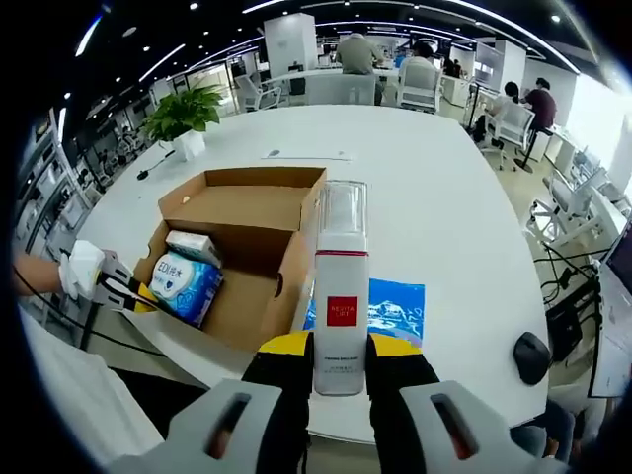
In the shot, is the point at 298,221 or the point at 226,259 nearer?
the point at 298,221

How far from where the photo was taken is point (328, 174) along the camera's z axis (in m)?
0.495

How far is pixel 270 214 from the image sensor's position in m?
0.301

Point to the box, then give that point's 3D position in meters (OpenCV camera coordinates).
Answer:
(237, 227), at (-0.136, -0.021, 0.278)

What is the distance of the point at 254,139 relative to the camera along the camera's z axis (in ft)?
2.319

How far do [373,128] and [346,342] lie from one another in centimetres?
76.3

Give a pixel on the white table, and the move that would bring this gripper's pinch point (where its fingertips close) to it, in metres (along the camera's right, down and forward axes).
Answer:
[434, 197], offset (0.218, -0.155, 0.292)

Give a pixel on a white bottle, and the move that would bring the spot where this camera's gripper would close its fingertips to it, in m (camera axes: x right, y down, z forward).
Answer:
(340, 296), offset (-0.007, -0.029, -0.030)

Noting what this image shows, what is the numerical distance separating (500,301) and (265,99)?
2990 millimetres

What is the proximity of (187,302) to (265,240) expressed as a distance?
0.518ft

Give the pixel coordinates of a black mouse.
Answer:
[530, 355]

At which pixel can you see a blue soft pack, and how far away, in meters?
[390,306], 0.220 meters

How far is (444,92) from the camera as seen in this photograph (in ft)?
12.451

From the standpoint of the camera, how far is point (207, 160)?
656mm

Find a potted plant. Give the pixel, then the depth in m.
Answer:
(183,118), 0.538 m

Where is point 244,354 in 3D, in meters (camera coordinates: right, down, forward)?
(-0.127, 0.162, 0.251)

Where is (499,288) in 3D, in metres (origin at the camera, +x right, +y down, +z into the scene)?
(0.291, 0.081, 0.272)

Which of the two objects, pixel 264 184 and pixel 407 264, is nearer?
pixel 407 264

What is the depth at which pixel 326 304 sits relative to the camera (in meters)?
0.098

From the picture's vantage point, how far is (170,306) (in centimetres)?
24.1

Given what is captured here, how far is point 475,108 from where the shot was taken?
2.196 m

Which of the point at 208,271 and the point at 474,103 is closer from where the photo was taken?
the point at 208,271

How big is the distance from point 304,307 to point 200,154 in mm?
828
